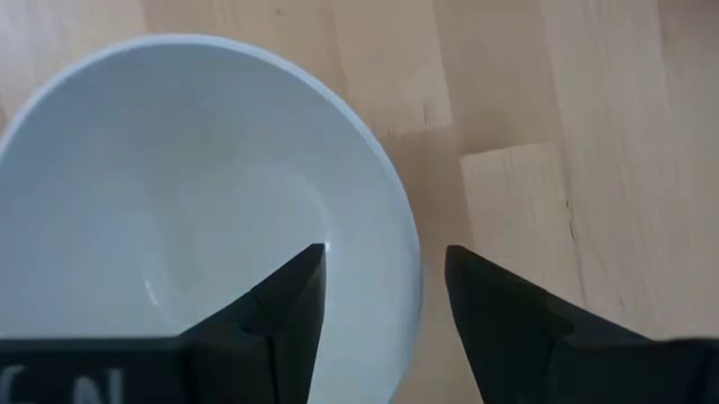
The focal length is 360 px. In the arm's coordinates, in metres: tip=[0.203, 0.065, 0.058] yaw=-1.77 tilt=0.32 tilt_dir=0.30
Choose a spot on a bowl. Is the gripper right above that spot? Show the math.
Bowl: pixel (193, 163)
Spot straight below the gripper: (402, 226)
Gap right in the picture ≈ -0.083 m
Gap up in the picture ≈ 0.030 m
Picture right, in the arm's axes = (cos(yaw), sin(yaw)) = (cos(-1.77), sin(-1.77)) = (-0.198, -0.980)
Picture up, in the arm's axes = (-sin(yaw), cos(yaw)) = (0.980, -0.198)
Move = gap right × picture right + gap up × picture up = -0.083 × (-0.198, -0.980) + 0.030 × (0.980, -0.198) = (0.046, 0.075) m
Goal = tip + move = (0.203, 0.065) + (0.046, 0.075) = (0.249, 0.140) m
Length of the move = √(0.046² + 0.075²) = 0.088 m
Lined up (within 0.02 m)? 0.088 ≥ 0.02, so no
